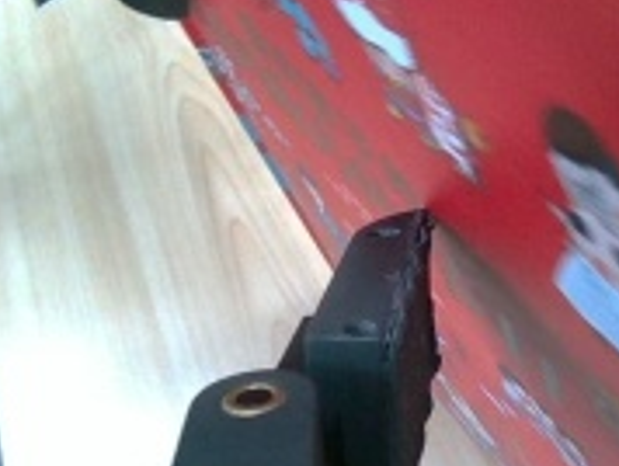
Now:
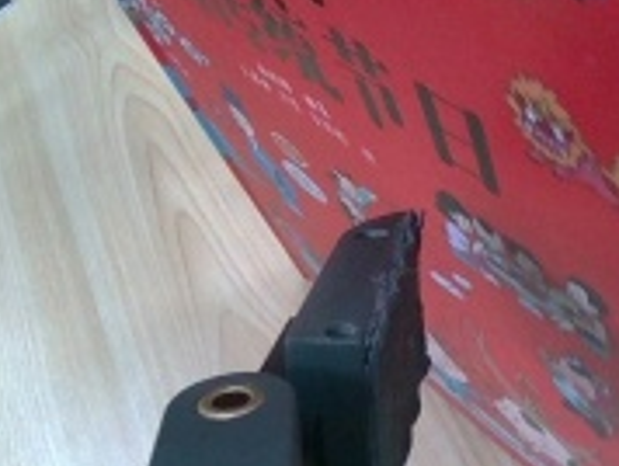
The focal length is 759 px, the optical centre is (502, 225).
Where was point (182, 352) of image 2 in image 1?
[235, 359]
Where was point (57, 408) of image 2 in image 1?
[117, 403]
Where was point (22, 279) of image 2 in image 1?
[82, 274]
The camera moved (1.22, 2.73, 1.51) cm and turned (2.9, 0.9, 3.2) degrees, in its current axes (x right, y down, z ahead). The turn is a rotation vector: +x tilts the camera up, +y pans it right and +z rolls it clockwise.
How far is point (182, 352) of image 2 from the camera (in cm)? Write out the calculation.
Same point in image 1: (235, 359)
Lens distortion: small
Without the rotation = (235, 359) rotated by (-2.9, -0.9, -3.2) degrees = (228, 415)
Shift in y = 415 - 352 = 63 px
Pixels from centre = 415 - 225 = 190 px
Depth = (focal length * move down - pixels from centre * move ahead) / shift = (759 * 2.73 - 190 * 1.51) / 63 = (2072.07 - 286.9) / 63 = 1785.17 / 63 = 28.3 cm
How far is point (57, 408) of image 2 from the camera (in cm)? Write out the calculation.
Same point in image 1: (117, 403)
Lens distortion: small
Without the rotation = (117, 403) rotated by (-2.9, -0.9, -3.2) degrees = (108, 468)
Shift in y = 468 - 408 = 60 px
Pixels from centre = 468 - 225 = 243 px
Depth = (focal length * move down - pixels from centre * move ahead) / shift = (759 * 2.73 - 243 * 1.51) / 60 = (2072.07 - 366.93) / 60 = 1705.14 / 60 = 28.4 cm
